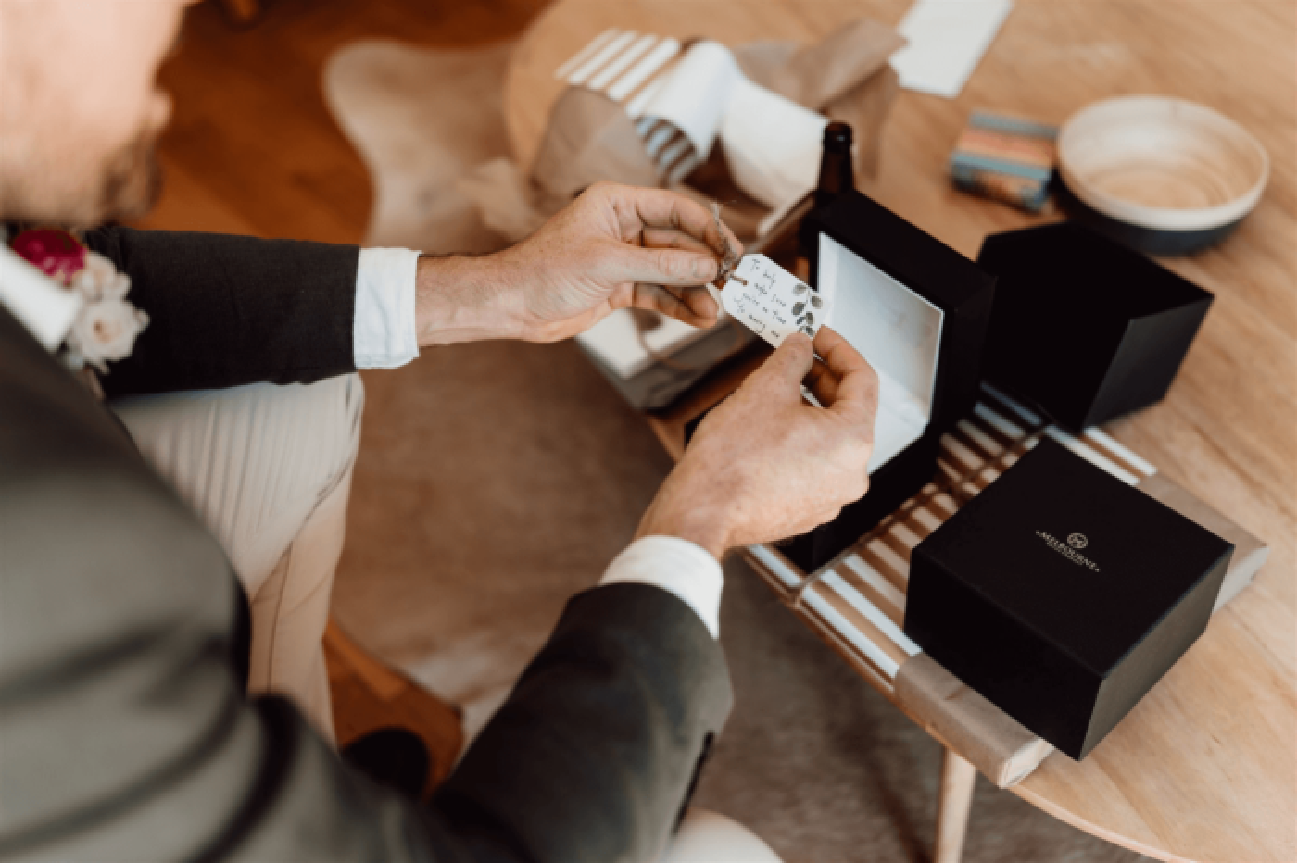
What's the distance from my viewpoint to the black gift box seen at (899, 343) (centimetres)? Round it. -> It's 75 cm away.
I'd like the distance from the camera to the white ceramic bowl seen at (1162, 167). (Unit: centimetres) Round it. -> About 91 cm.
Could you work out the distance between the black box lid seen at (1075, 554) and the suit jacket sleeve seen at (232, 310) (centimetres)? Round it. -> Around 49 cm, point to point.
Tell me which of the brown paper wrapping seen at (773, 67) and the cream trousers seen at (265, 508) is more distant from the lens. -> It would be the brown paper wrapping.
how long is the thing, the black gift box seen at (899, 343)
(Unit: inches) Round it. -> My estimate is 7 in.
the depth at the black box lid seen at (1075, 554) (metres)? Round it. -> Close to 0.64 m.
